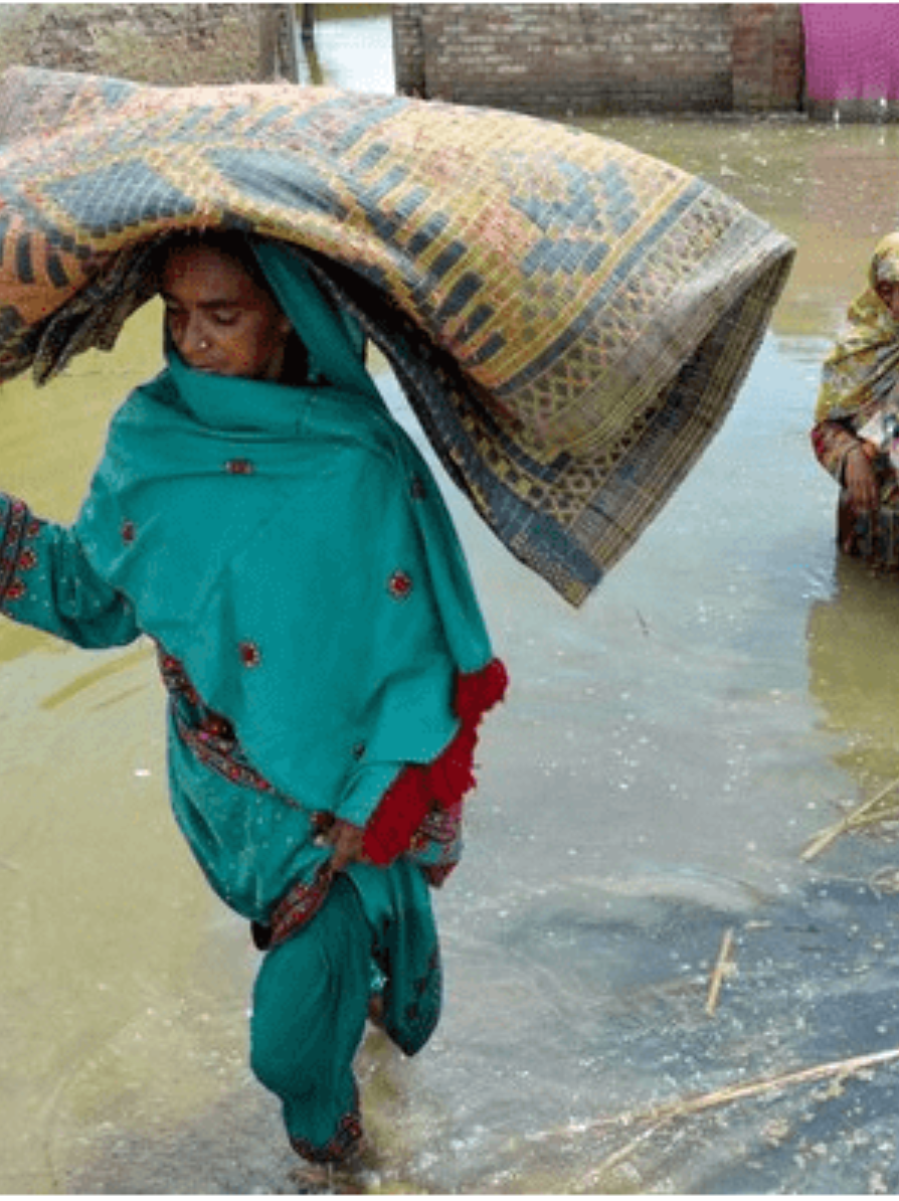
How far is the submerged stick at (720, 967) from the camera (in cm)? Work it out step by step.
Opposite edges: (733, 929), (705, 1014)
Physical span ≈ 17.2 cm
Span in pixels = sqrt((733 - 705)^2 + (1014 - 929)^2) = 89 px
Focal length ≈ 1890 px
Distance = focal length * physical span / span in pixels = 1890 * 17.2 / 89 = 365.3 cm
